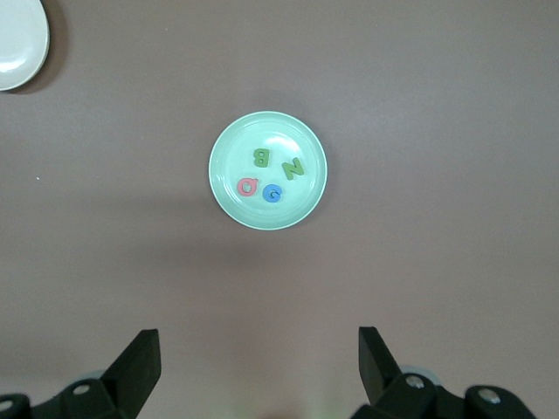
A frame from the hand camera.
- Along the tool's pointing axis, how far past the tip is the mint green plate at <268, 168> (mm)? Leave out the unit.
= 434
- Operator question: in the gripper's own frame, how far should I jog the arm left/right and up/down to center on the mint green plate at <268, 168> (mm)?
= 7 left and 84 up
